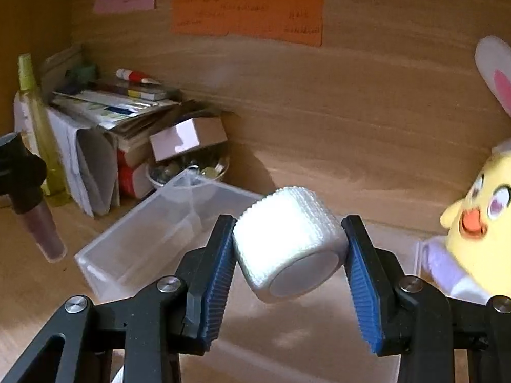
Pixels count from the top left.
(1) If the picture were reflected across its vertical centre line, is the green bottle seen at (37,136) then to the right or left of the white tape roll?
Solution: right
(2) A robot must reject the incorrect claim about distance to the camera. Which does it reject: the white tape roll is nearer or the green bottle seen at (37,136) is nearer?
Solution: the green bottle is nearer
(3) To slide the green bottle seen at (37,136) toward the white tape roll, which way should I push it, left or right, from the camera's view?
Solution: right
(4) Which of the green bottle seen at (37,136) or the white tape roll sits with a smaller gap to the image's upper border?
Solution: the green bottle
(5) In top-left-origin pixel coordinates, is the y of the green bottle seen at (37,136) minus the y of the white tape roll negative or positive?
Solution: negative
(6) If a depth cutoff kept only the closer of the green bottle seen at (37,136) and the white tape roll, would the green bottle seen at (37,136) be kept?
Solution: no
